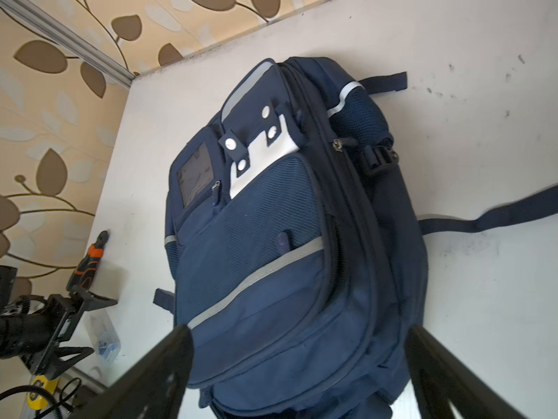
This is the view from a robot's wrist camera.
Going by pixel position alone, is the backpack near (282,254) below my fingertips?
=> No.
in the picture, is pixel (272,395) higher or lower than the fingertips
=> Lower.
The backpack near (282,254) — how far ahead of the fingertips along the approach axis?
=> 9.9 centimetres.
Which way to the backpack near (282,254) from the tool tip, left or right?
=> Left.
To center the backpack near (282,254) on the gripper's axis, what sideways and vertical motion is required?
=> 1.1 centimetres to the left, 3.5 centimetres down.
